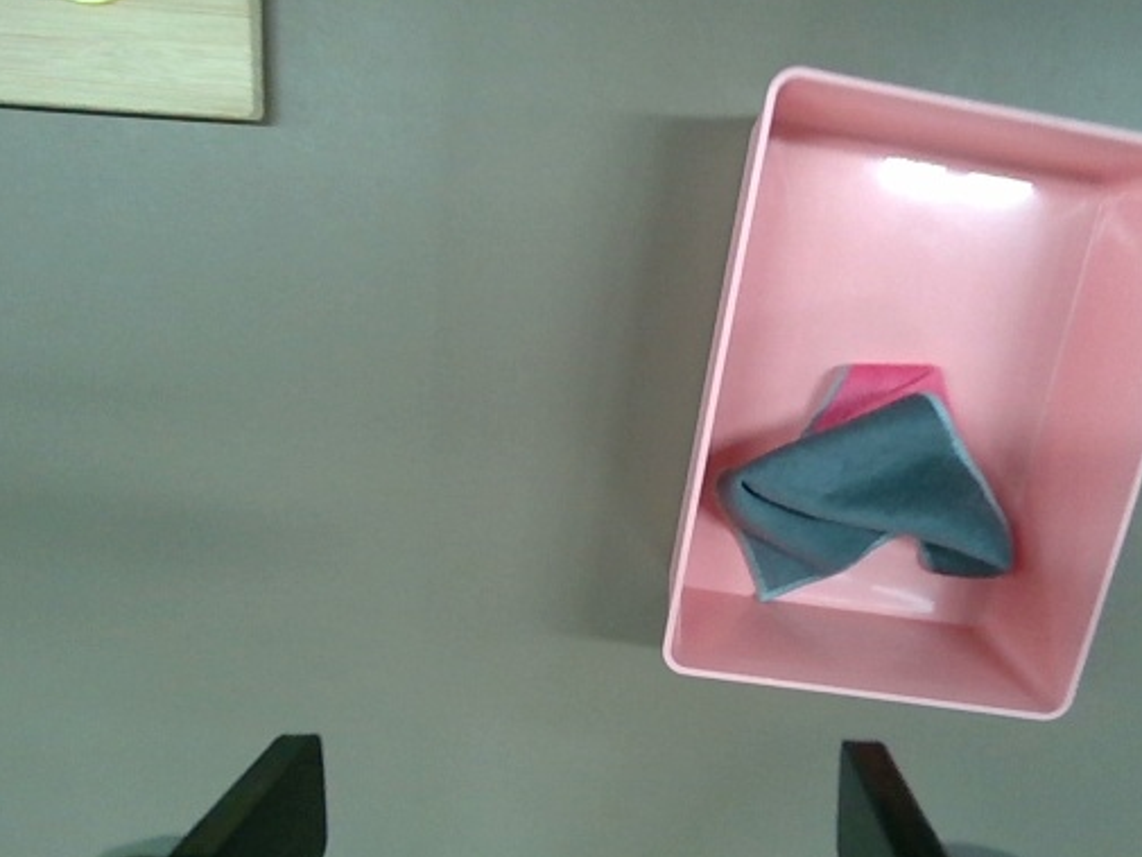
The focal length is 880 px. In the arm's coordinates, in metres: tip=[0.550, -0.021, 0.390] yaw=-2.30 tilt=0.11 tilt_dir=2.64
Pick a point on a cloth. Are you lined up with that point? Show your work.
Cloth: pixel (880, 471)
Going straight down, the gripper lands at: (608, 397)
Gap right in the image ≈ 0.167 m
Gap up in the image ≈ -0.046 m
Image right, in the arm's axes = (cos(yaw), sin(yaw)) = (cos(-2.30), sin(-2.30)) = (-0.666, -0.746)
Image up, in the arm's axes = (-sin(yaw), cos(yaw)) = (0.746, -0.666)
Move = gap right · image right + gap up · image up = 0.167 · (-0.666, -0.746) + (-0.046) · (0.746, -0.666) = (-0.146, -0.094) m
New position = tip + move = (0.550, -0.021) + (-0.146, -0.094) = (0.404, -0.115) m
Length of the move = √((-0.146)² + (-0.094)²) = 0.174 m
Lined up (within 0.02 m)? 0.174 ≥ 0.02, so no
